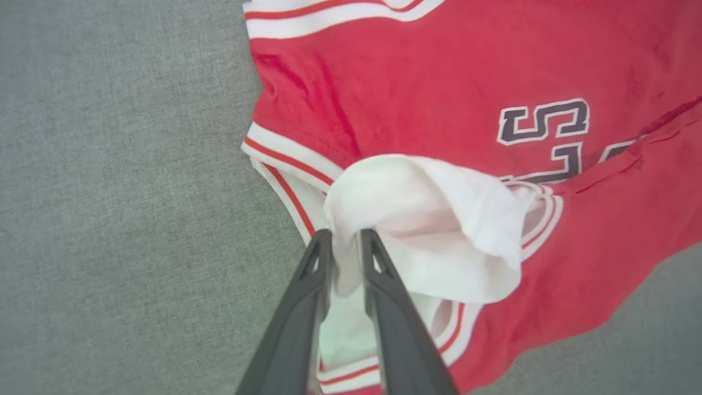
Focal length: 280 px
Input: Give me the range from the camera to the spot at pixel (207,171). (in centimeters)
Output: 15.9cm
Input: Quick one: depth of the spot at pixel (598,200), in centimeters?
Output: 14.9cm
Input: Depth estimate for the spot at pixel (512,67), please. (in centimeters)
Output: 17.4cm
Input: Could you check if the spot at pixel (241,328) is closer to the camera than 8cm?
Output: no
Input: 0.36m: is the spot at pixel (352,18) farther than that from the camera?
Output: no
